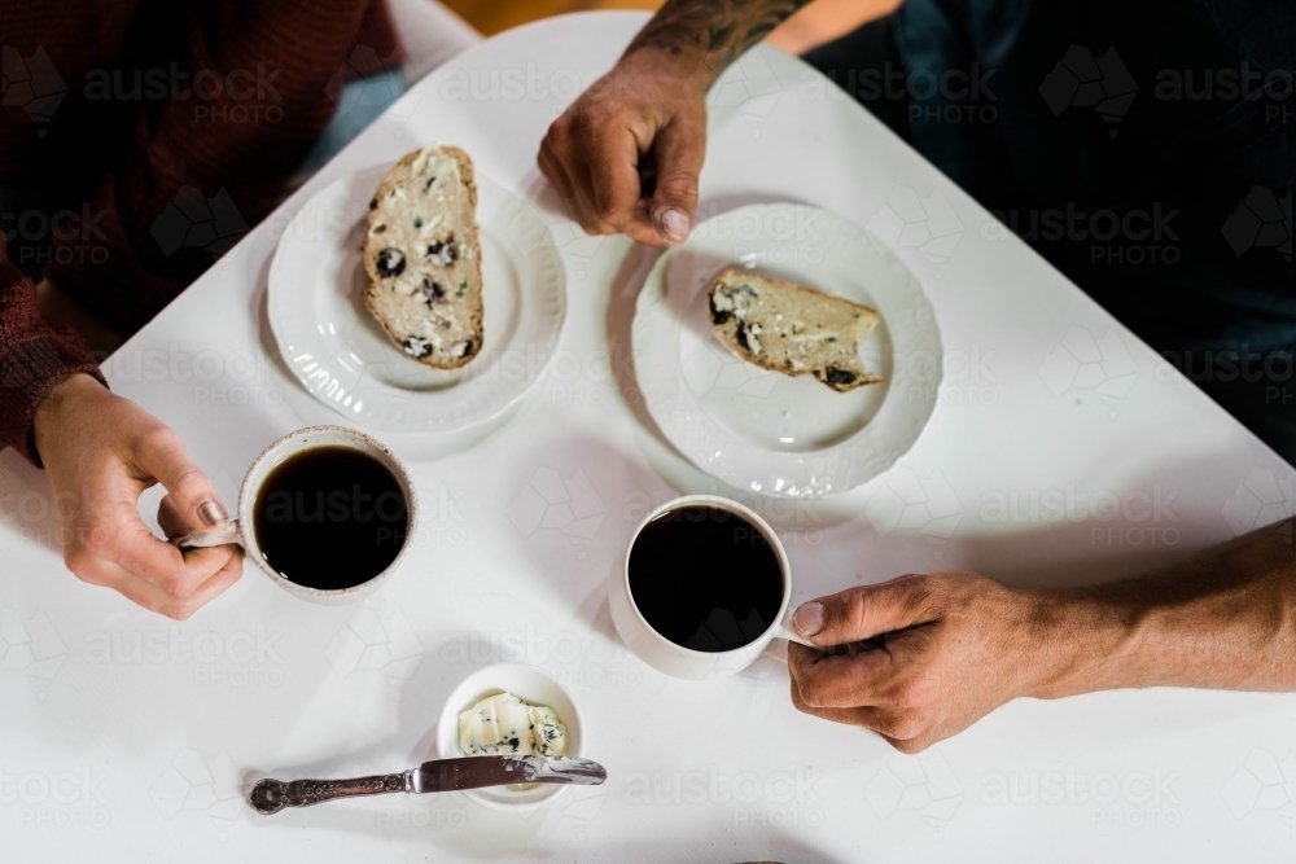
Tell me how far into the scene the small white bowl sits, measured from the camera.
=> roughly 667 mm
Okay, the slice of artisan bread at (427, 258) versus the white coffee mug at (258, 478): which one's closer to the camera?
=> the white coffee mug
From the camera's point of view, which is nearer: the butter knife or the white ceramic plate at (774, 403)?
=> the butter knife
Compared with the spot at pixel (691, 18), is the spot at pixel (609, 657) closer to the camera?
=> yes
